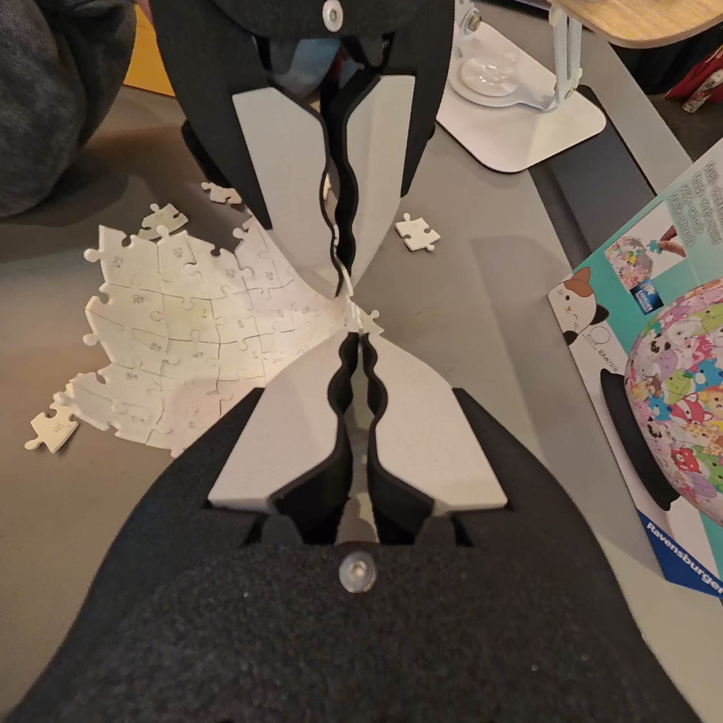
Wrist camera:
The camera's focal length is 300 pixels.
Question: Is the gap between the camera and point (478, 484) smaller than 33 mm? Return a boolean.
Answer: False

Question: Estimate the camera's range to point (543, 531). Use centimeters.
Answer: It's about 5.9 cm away.

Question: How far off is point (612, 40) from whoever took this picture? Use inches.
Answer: 6.8 in, roughly.

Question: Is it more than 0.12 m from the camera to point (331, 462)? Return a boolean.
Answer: False

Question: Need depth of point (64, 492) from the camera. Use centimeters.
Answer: Looks like 16.7 cm.

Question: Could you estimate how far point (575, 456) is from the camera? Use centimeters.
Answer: Maybe 19.4 cm.

